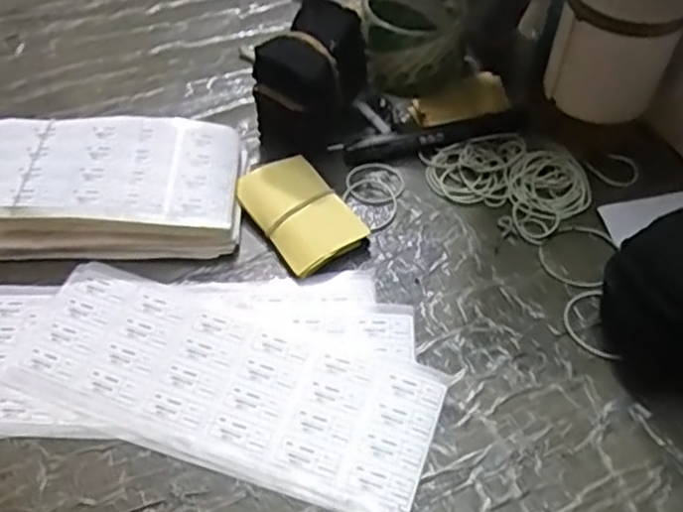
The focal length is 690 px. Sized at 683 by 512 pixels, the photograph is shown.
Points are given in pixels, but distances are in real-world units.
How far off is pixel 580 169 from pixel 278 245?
9.09 inches

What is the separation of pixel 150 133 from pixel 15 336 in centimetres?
16.7

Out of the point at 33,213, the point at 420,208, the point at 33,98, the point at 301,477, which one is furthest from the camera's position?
the point at 33,98

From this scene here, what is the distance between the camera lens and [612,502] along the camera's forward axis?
379mm

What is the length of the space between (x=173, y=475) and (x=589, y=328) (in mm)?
272

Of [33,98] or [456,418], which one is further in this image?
[33,98]

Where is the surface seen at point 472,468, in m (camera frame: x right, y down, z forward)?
(0.074, 0.121, 0.393)

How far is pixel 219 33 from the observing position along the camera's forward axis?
637 millimetres

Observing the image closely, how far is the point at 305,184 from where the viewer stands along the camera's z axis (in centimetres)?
49.7

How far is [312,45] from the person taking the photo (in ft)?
1.603

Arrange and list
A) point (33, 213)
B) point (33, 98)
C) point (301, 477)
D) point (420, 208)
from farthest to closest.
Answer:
point (33, 98)
point (420, 208)
point (33, 213)
point (301, 477)

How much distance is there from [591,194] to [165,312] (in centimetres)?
31.3

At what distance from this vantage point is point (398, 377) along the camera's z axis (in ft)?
1.390

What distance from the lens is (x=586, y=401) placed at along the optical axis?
1.364 feet

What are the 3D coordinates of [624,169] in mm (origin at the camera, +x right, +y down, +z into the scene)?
(213, -65, 519)

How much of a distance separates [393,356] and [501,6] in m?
0.323

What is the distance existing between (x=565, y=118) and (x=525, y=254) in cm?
13.4

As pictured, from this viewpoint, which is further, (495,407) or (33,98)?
(33,98)

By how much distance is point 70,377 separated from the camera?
42.2cm

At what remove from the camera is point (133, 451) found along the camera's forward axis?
398 mm

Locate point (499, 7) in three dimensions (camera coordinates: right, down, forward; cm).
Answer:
(13.2, -20.8, 57.9)

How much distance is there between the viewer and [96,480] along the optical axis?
15.25 inches

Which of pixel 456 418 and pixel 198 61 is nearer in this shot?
pixel 456 418
